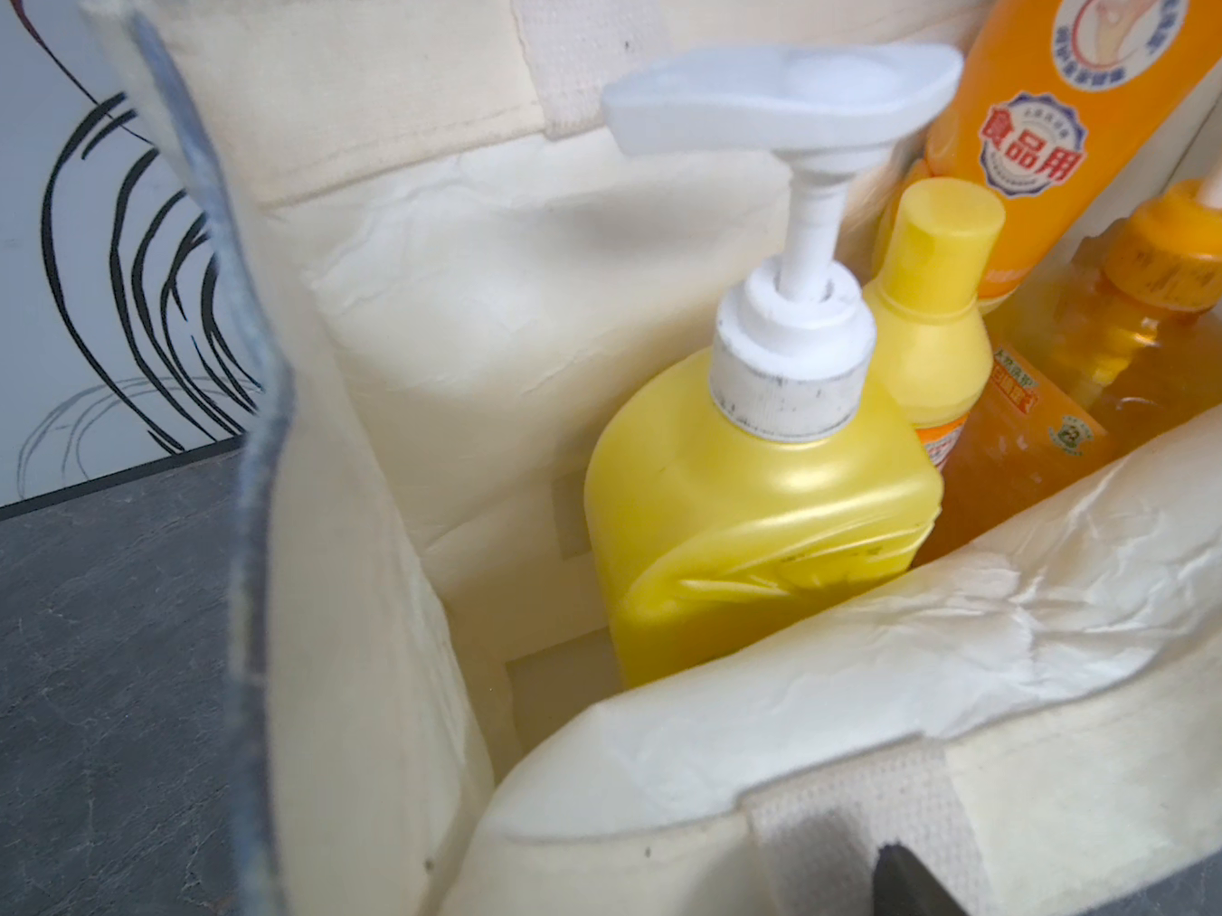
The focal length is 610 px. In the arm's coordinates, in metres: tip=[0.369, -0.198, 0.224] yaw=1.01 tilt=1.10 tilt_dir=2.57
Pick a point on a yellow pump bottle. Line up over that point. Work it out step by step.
Yellow pump bottle: pixel (1120, 360)
Where the gripper would land: (684, 871)
Gap right in the picture ≈ 0.156 m
Gap up in the picture ≈ 0.154 m
Picture right, in the arm's axes = (cos(yaw), sin(yaw)) = (cos(1.01), sin(1.01)) = (0.532, 0.847)
Picture up, in the arm's axes = (-sin(yaw), cos(yaw)) = (-0.847, 0.532)
Move = gap right · picture right + gap up · picture up = 0.156 · (0.532, 0.847) + 0.154 · (-0.847, 0.532) = (-0.047, 0.214) m
New position = tip + move = (0.369, -0.198) + (-0.047, 0.214) = (0.322, 0.016) m
Distance to move = √((-0.047)² + 0.214²) = 0.219 m
Lined up already (within 0.02 m)? 0.219 ≥ 0.02, so no
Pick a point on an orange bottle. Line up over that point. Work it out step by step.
Orange bottle: pixel (1090, 55)
Where the gripper would land: (684, 871)
Gap right in the picture ≈ 0.096 m
Gap up in the picture ≈ 0.154 m
Picture right, in the arm's axes = (cos(yaw), sin(yaw)) = (cos(1.01), sin(1.01)) = (0.532, 0.847)
Picture up, in the arm's axes = (-sin(yaw), cos(yaw)) = (-0.847, 0.532)
Move = gap right · picture right + gap up · picture up = 0.096 · (0.532, 0.847) + 0.154 · (-0.847, 0.532) = (-0.079, 0.163) m
New position = tip + move = (0.369, -0.198) + (-0.079, 0.163) = (0.290, -0.035) m
Distance to move = √((-0.079)² + 0.163²) = 0.181 m
Lined up already (within 0.02 m)? 0.181 ≥ 0.02, so no
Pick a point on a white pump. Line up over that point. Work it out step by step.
White pump: pixel (812, 104)
Where the gripper would land: (684, 871)
Gap right in the picture ≈ 0.018 m
Gap up in the picture ≈ 0.086 m
Picture right, in the arm's axes = (cos(yaw), sin(yaw)) = (cos(1.01), sin(1.01)) = (0.532, 0.847)
Picture up, in the arm's axes = (-sin(yaw), cos(yaw)) = (-0.847, 0.532)
Move = gap right · picture right + gap up · picture up = 0.018 · (0.532, 0.847) + 0.086 · (-0.847, 0.532) = (-0.063, 0.061) m
New position = tip + move = (0.369, -0.198) + (-0.063, 0.061) = (0.306, -0.137) m
Distance to move = √((-0.063)² + 0.061²) = 0.088 m
Lined up already (within 0.02 m)? 0.088 ≥ 0.02, so no
